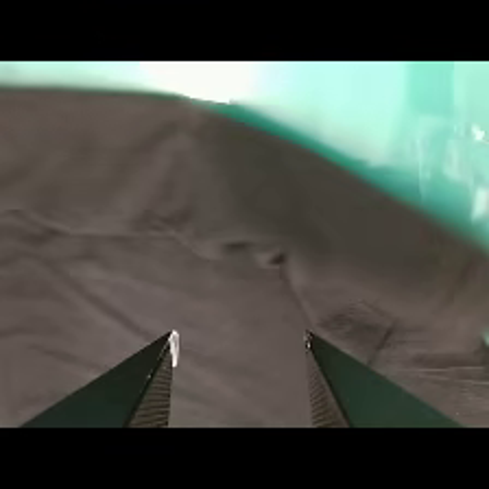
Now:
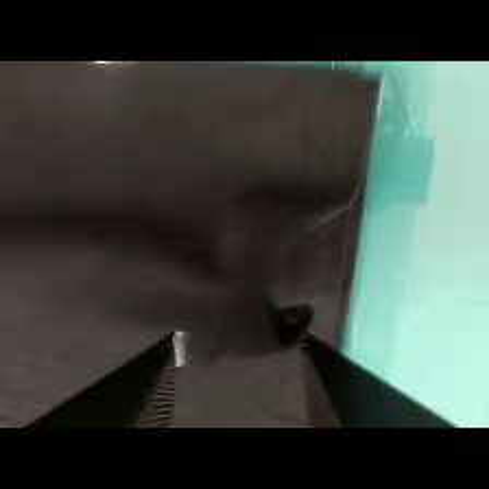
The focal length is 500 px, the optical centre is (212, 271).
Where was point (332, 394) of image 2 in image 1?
on the gripper
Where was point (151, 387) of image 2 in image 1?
on the gripper
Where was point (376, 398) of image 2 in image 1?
on the gripper
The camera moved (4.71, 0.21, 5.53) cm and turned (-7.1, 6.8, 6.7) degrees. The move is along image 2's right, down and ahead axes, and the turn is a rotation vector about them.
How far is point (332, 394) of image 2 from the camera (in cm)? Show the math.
Same point in image 1: it moves with the camera, so can't triangulate
Estimated depth ≈ 13.9 cm
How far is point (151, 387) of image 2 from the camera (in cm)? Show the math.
Same point in image 1: it moves with the camera, so can't triangulate
Estimated depth ≈ 12.6 cm
